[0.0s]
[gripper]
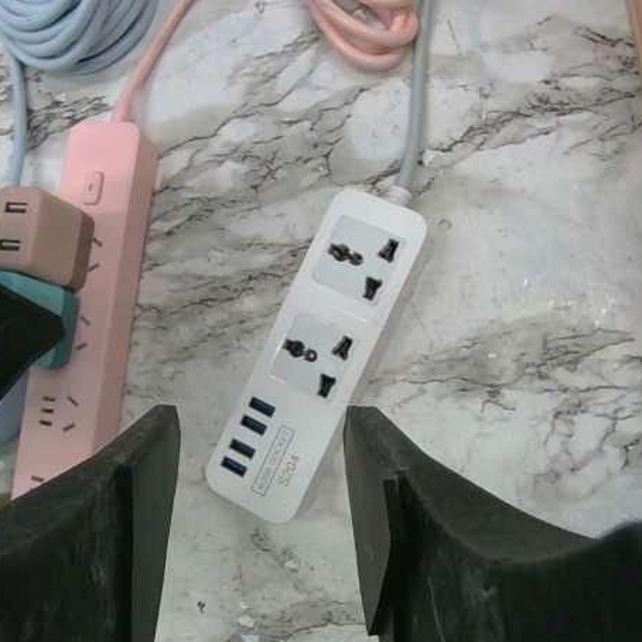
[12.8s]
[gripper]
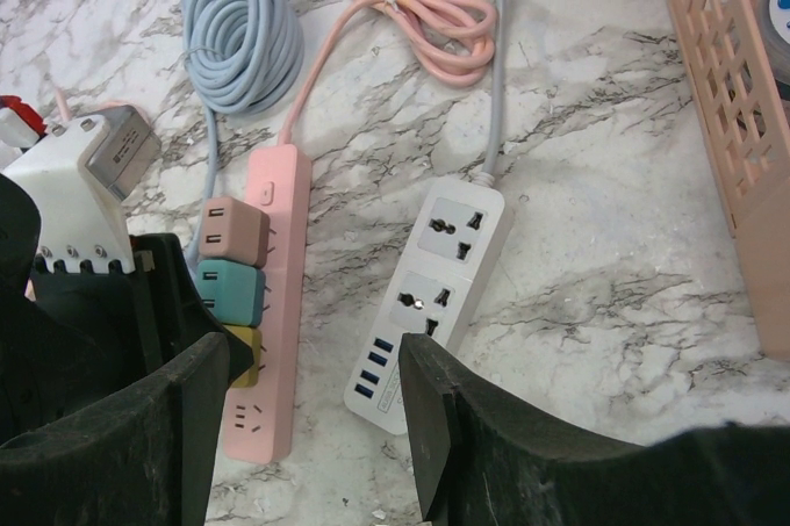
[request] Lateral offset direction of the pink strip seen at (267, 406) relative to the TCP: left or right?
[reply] left
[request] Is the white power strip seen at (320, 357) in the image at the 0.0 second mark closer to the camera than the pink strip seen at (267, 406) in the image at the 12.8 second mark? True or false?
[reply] true
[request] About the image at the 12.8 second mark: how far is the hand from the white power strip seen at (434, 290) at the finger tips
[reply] 7 inches
